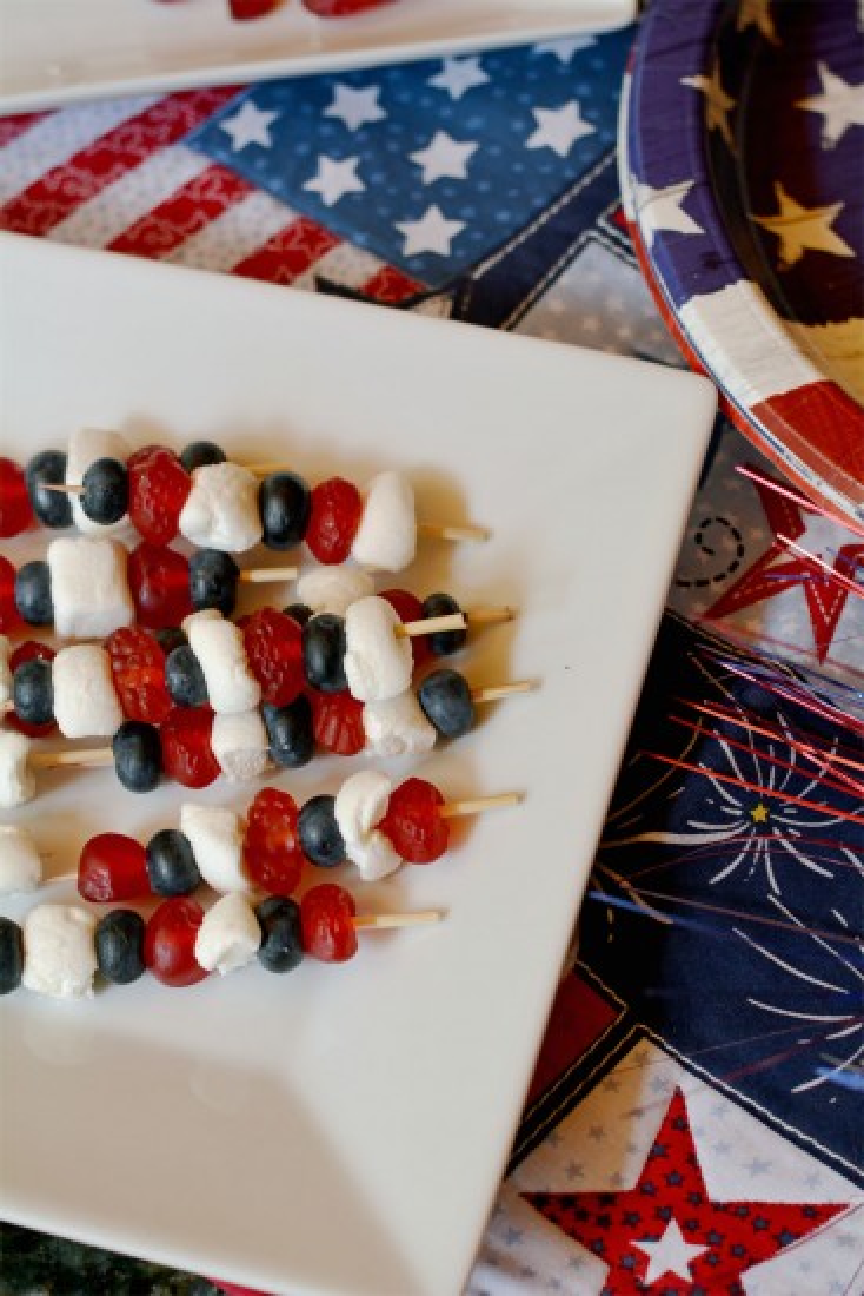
how long the marshmallow seen at (363, 821) in real life -> about 1.8 cm
The white marshmallow seen at (83, 460) to the wooden skewer stick seen at (396, 920), how far? -> about 9.8 cm
Tell me the actual length of the white marshmallow seen at (83, 460). -> about 1.9 cm
Let me know the length of the blueberry seen at (326, 653). -> about 1.3 cm
wondering how long the blue blueberry seen at (48, 498) is -> about 1.4 cm
